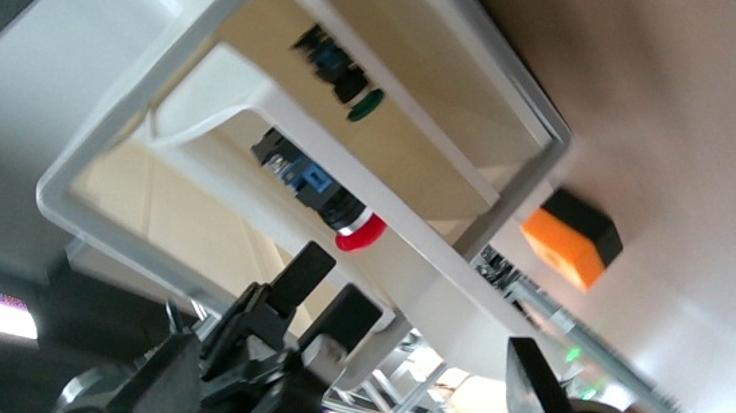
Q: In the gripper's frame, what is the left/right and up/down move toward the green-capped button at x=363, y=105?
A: It's 0.7 centimeters left and 8.9 centimeters up in the gripper's frame.
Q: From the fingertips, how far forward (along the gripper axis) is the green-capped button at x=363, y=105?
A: I'd say 25.4 centimeters.
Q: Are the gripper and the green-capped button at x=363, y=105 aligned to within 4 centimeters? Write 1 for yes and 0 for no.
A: 0
